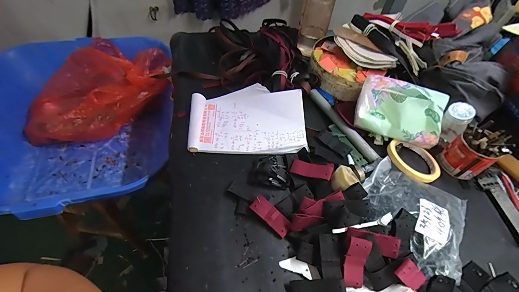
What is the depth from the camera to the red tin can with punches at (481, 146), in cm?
42.6
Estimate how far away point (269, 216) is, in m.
0.368
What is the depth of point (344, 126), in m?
0.481
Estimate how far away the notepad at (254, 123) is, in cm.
47.5
